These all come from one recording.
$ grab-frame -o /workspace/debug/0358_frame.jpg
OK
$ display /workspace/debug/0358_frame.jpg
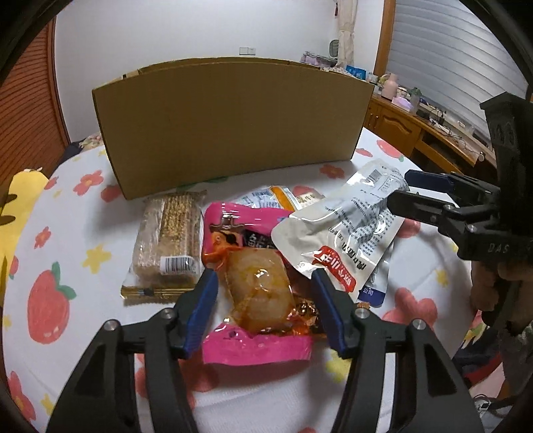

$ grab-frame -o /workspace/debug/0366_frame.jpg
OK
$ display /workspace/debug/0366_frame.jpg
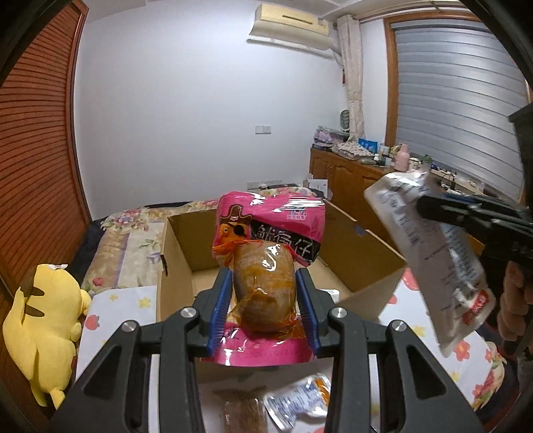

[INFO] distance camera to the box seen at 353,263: 333 mm.
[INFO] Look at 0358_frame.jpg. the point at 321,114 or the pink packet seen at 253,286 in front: The pink packet seen at 253,286.
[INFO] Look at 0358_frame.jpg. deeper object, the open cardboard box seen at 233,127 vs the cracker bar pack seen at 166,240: The open cardboard box.
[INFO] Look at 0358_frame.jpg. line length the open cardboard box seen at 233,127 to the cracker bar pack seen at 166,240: 116 mm.
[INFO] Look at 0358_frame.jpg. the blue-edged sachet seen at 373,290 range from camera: 133 mm.
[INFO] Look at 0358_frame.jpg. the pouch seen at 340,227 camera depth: 140 mm.
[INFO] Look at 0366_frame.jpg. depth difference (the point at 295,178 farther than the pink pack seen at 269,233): 2220 mm.
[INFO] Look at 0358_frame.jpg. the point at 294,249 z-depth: 131 mm.
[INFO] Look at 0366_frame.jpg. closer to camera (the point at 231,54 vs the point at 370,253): The point at 370,253.
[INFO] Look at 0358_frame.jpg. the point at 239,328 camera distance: 93 mm.
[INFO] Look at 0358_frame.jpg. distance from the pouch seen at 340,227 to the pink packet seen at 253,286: 77 mm.
